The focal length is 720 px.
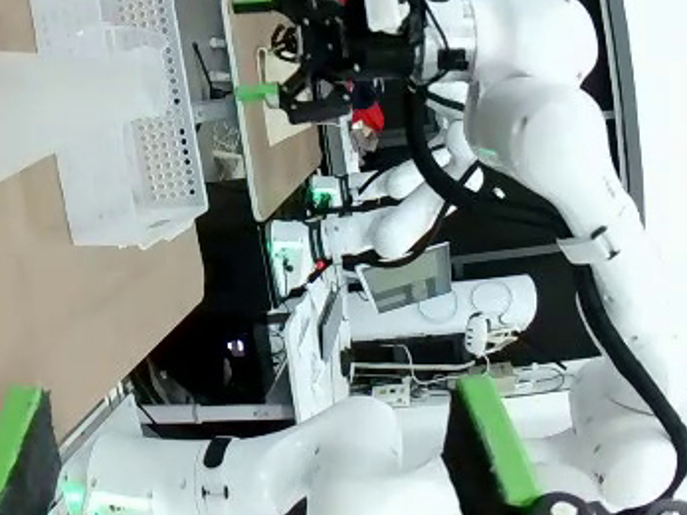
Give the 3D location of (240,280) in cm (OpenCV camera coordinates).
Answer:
(-27.6, 6.3, 192.3)

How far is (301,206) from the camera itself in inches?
92.49

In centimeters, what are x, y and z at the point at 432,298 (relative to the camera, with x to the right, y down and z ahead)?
(37.6, 17.2, 299.8)

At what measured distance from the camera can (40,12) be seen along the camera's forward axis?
0.58 m

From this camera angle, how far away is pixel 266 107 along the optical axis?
6.550 feet

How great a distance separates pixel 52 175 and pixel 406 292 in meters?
2.38

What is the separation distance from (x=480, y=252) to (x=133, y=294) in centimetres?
422.3

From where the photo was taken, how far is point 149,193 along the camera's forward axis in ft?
2.68

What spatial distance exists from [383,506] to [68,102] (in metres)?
0.54

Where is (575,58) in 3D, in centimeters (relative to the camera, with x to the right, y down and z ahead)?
(22.3, -18.3, 63.9)

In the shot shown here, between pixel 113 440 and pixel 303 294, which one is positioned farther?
pixel 303 294

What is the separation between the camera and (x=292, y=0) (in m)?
0.64

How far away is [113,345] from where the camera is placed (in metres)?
0.70

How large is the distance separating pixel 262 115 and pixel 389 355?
10.064 ft

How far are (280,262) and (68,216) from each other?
1329 mm

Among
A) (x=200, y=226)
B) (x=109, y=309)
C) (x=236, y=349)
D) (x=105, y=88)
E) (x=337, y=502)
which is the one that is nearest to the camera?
(x=105, y=88)

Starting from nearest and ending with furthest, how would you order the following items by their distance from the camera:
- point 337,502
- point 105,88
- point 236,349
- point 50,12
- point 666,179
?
point 105,88, point 50,12, point 337,502, point 236,349, point 666,179

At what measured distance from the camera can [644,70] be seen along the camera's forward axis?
4.13m

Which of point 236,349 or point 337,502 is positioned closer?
point 337,502

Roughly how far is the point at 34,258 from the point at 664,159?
4.42 metres

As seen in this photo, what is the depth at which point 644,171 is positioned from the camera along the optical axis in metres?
4.31

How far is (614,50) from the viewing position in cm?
420.7

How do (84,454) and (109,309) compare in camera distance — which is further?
(84,454)
